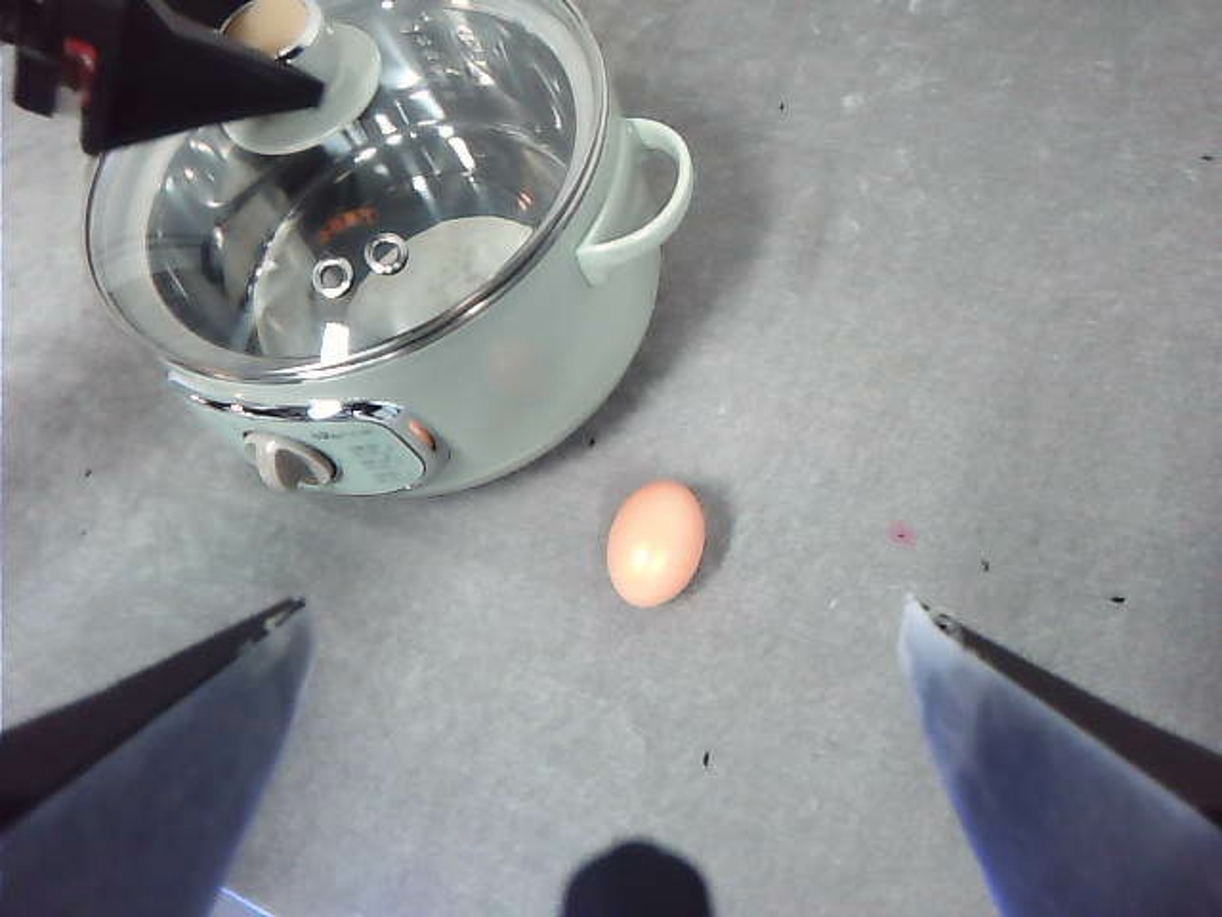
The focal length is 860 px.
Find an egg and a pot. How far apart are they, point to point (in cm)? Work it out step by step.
Egg: at (657, 541), depth ≈ 37.8 cm
Pot: at (537, 363), depth ≈ 36.7 cm
Offset in the image plane ≈ 9.3 cm
Depth offset = 37.8 - 36.7 = 1.1 cm
Straight-line distance = sqrt(offset in the image plane^2 + depth offset^2) = sqrt(9.3^2 + 1.1^2) = 9.4 cm
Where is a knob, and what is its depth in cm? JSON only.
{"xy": [348, 81], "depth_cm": 34.2}
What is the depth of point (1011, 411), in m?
0.405
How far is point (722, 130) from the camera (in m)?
0.511
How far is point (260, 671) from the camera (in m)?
0.108
